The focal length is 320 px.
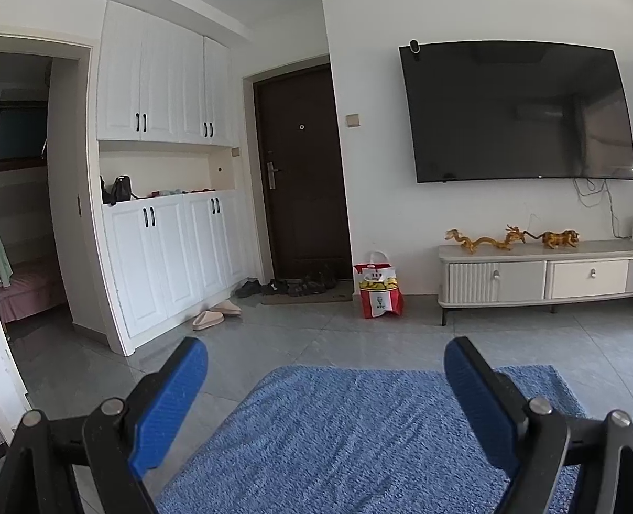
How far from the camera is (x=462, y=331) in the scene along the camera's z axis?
163.5 cm

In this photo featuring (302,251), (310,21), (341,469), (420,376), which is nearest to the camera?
(341,469)

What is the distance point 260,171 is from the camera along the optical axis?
298.4 centimetres

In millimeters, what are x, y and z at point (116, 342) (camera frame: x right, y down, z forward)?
(-1291, 558, 1734)

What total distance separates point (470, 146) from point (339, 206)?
1.34 m

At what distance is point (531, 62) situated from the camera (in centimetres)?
136.6

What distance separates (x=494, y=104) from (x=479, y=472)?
6.266ft

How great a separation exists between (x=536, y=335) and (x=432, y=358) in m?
0.62

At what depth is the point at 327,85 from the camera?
2568mm

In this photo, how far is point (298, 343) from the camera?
1.80 m

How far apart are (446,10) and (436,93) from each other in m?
0.66

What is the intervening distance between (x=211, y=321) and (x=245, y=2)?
2600 millimetres

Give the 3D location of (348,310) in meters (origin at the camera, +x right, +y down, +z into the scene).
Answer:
(0.219, 0.371, 2.207)

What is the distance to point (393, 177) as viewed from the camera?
1944mm

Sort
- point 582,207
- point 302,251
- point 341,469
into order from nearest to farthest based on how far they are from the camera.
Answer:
point 341,469 < point 582,207 < point 302,251

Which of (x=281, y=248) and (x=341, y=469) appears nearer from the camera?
(x=341, y=469)

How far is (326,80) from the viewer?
100.71 inches

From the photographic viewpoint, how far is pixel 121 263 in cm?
174.0

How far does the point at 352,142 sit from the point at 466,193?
0.81m

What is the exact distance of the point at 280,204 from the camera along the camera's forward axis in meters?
3.02

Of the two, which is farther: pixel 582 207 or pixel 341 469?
pixel 582 207

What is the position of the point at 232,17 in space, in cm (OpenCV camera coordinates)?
(-77.8, -216.6, 224.7)

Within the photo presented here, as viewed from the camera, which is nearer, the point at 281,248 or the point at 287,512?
the point at 287,512
